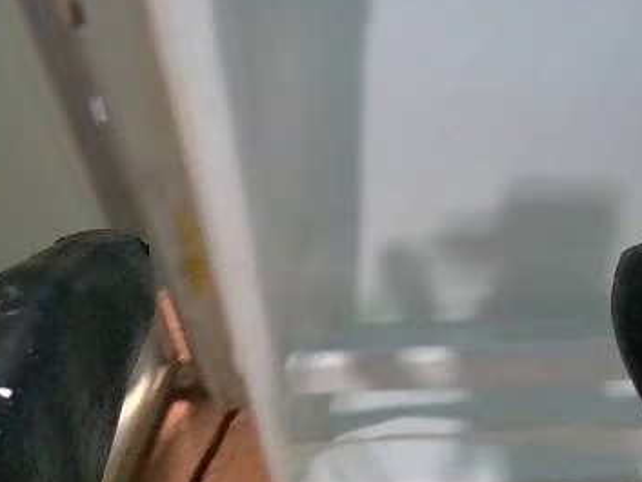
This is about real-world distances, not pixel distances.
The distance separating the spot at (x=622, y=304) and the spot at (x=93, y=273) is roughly 7 centimeters.
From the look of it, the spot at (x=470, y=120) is 29 centimeters from the camera.
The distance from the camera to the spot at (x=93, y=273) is 8 centimeters.
